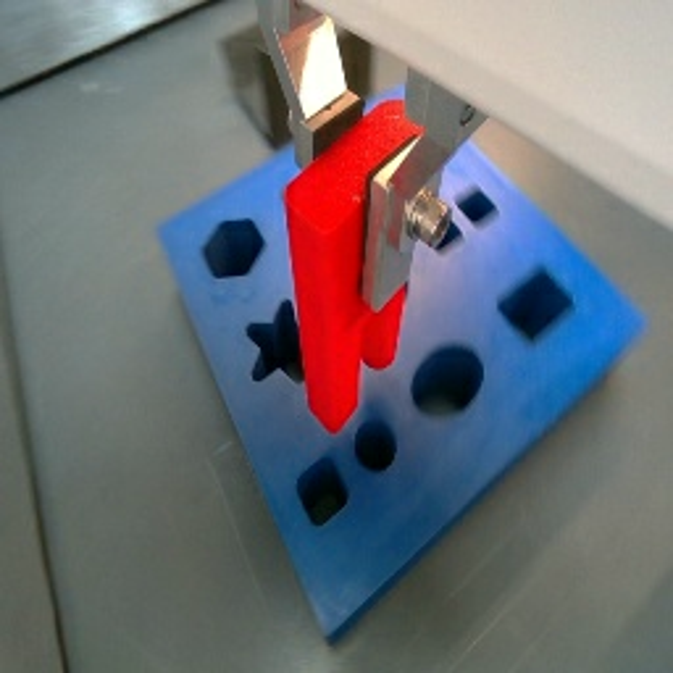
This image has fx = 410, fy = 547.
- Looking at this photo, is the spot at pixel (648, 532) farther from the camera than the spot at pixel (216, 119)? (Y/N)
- N.
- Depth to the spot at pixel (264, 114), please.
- 41.3 cm.
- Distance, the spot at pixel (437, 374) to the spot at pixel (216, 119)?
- 30.4 cm.
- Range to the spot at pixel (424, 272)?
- 26.6 cm.
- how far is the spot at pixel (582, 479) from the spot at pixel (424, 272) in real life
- 14.0 cm.
